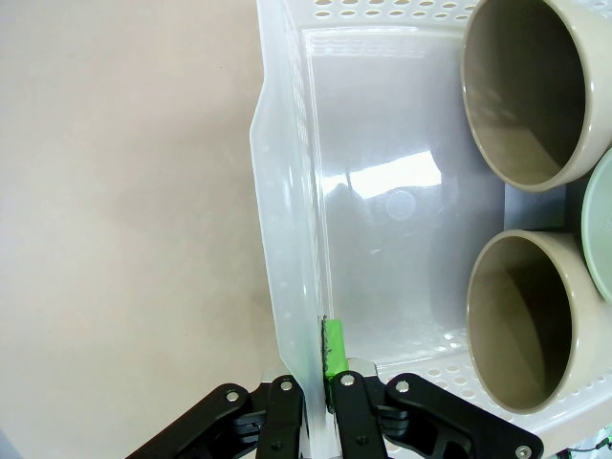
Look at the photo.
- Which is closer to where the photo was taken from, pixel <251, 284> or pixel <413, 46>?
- Pixel <413, 46>
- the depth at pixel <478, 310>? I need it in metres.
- Around 0.165m
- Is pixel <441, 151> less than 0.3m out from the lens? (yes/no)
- Yes
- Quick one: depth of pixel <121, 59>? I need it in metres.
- Around 0.156m
